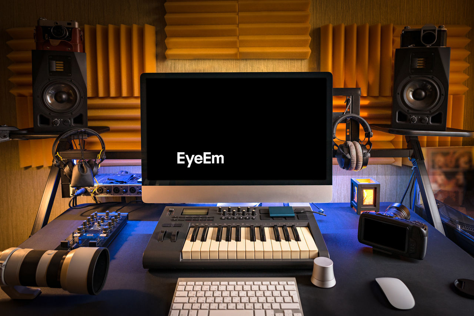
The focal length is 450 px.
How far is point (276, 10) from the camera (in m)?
2.216
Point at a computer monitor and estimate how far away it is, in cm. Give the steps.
Position in the image: (237, 137)
Opposite edges: (142, 137), (331, 137)
Apparent span = 331 − 142 = 189 px
Real span ≈ 61.1 cm
Depth = focal length × real span ÷ apparent span = 450 × 61.1 ÷ 189 = 145.5 cm
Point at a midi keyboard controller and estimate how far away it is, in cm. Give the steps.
Position in the image: (233, 239)
Opposite edges: (150, 239), (323, 239)
Apparent span = 323 − 150 = 173 px
Real span ≈ 52.4 cm
Depth = focal length × real span ÷ apparent span = 450 × 52.4 ÷ 173 = 136.3 cm
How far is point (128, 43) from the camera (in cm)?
226.0
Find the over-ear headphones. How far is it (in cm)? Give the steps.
Position in the image: (353, 148)
Opposite edges: (352, 114), (353, 170)
Apparent span = √((353 − 352)² + (170 − 114)²) = 56 px
Real span ≈ 19.7 cm
Depth = focal length × real span ÷ apparent span = 450 × 19.7 ÷ 56 = 158.3 cm
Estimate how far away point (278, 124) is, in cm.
146.1
